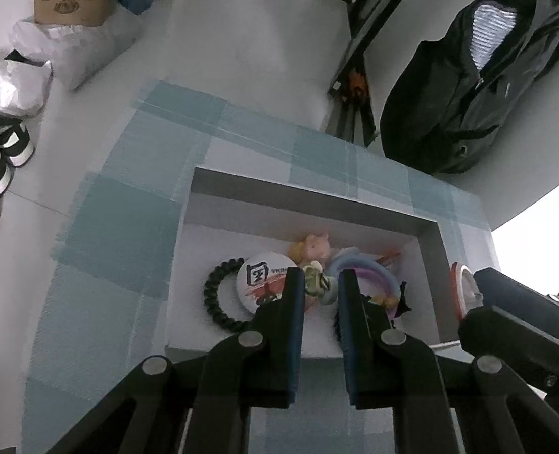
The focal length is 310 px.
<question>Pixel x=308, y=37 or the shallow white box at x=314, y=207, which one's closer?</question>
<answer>When the shallow white box at x=314, y=207 and pixel x=308, y=37 are compared by distance to the camera, the closer is the shallow white box at x=314, y=207.</answer>
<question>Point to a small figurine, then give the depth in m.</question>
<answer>x=312, y=247, 0.22 m</answer>
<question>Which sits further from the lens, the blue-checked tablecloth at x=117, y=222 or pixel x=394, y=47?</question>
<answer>Between pixel x=394, y=47 and the blue-checked tablecloth at x=117, y=222, the greater distance from the camera belongs to pixel x=394, y=47.</answer>
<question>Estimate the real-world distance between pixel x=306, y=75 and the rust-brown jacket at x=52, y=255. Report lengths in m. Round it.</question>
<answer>I can't answer that: there isn't a rust-brown jacket in the photo.</answer>
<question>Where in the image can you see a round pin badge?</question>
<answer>x=264, y=278</answer>
